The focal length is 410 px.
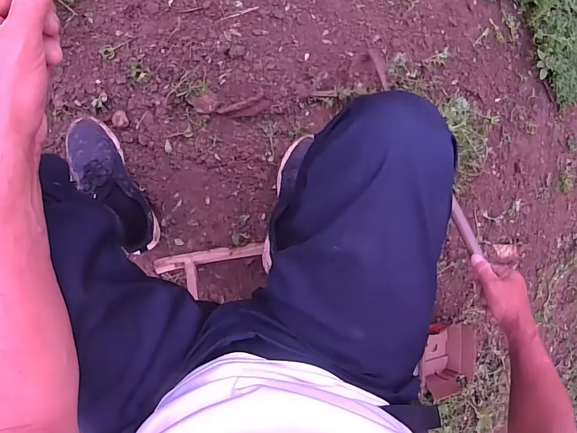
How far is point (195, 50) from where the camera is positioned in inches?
26.59

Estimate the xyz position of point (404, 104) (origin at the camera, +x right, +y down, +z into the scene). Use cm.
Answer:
(9.5, -9.2, 31.5)

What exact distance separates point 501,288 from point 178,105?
627 mm

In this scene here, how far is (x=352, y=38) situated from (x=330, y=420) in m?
0.686

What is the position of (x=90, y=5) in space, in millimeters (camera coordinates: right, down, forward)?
(-370, -414, 643)

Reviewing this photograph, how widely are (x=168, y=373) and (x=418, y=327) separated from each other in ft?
0.861

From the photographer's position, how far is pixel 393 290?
1.183 ft

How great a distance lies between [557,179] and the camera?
96.4 centimetres

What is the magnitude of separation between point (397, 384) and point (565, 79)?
0.905m

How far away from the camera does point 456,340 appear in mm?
887

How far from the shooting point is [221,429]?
0.306 metres

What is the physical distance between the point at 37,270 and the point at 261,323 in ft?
0.832

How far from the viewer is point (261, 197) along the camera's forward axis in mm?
774

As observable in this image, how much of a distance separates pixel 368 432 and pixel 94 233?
0.988ft

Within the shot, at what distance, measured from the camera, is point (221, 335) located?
1.341ft

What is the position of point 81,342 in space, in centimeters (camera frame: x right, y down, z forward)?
(-17.4, 10.4, 30.1)

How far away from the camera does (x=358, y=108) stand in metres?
0.332

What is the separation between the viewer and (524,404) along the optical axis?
0.405 meters
